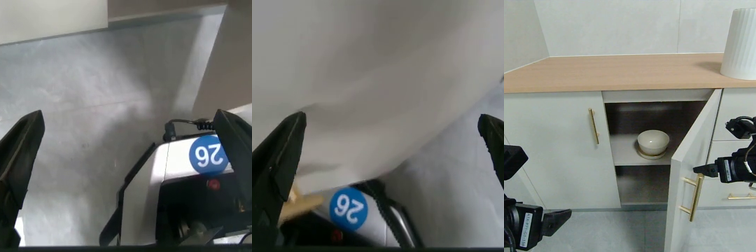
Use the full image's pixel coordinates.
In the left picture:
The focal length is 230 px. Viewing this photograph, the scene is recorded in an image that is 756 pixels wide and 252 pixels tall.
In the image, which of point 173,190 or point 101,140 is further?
point 101,140

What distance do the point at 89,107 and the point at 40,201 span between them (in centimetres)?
37.0

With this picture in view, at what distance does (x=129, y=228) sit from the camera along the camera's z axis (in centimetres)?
54.1

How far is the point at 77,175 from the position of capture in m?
0.785

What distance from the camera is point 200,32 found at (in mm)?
849

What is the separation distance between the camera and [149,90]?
2.702 ft

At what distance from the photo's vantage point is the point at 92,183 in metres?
0.785

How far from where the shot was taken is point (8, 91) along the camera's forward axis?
799 mm

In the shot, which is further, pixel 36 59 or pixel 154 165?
pixel 36 59

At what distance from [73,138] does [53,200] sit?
0.222 metres

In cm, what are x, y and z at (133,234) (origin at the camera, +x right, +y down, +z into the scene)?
(1.7, 25.5, 53.6)

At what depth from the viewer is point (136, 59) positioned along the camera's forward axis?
829 mm

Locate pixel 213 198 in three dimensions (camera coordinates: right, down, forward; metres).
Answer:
(0.210, 0.174, 0.559)

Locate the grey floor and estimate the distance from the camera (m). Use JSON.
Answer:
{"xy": [86, 105], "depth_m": 0.805}

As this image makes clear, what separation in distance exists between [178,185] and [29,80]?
61.4cm

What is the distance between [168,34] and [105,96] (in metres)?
0.324

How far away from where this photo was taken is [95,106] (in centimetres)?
80.7
